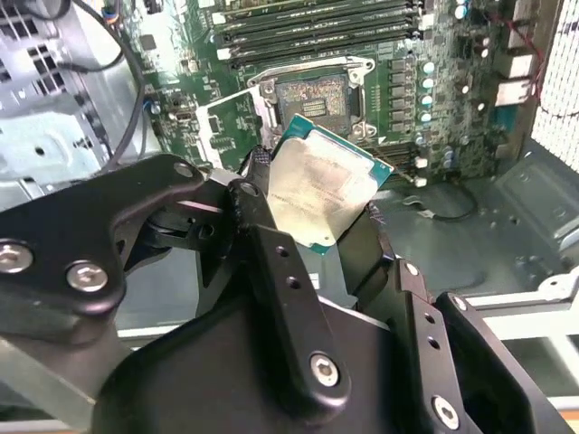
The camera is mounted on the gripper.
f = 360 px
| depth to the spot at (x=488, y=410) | 8.8 cm. |
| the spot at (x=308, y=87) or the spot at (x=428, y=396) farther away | The spot at (x=308, y=87). |
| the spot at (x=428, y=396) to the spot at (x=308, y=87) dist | 26.1 cm. |
